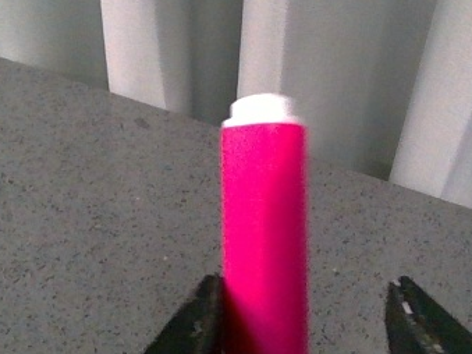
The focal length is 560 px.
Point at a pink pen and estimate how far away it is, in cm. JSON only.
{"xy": [262, 138], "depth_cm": 8.9}
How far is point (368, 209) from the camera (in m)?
0.360
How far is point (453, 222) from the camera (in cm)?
35.5
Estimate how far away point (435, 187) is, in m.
0.376
